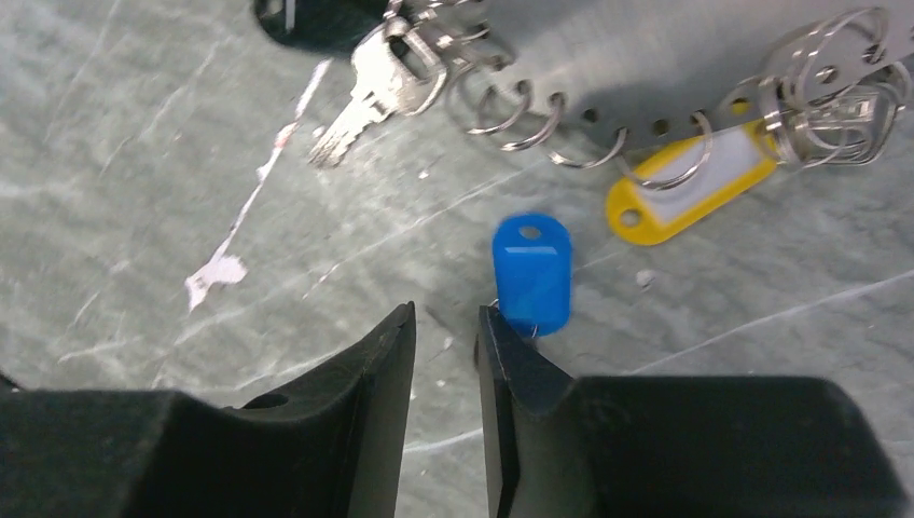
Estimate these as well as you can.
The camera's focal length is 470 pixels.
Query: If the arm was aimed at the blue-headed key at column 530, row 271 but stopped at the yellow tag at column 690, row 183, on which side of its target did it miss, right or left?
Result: right
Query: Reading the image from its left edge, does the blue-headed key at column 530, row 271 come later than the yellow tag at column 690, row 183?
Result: no
